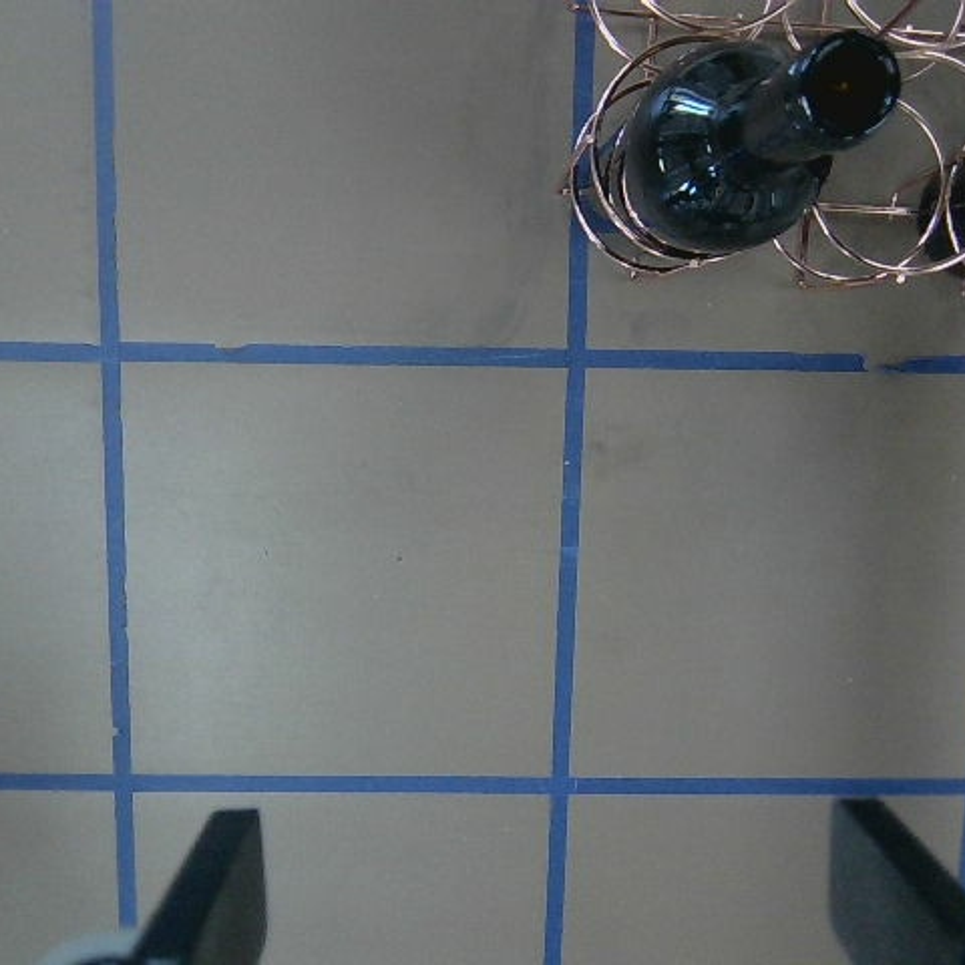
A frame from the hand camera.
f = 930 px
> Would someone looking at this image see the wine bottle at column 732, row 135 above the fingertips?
yes
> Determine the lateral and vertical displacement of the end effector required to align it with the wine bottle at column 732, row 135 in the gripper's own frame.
6.8 cm to the right, 15.4 cm up
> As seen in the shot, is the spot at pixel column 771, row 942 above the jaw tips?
no
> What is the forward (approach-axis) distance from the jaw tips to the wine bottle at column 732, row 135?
14.1 cm
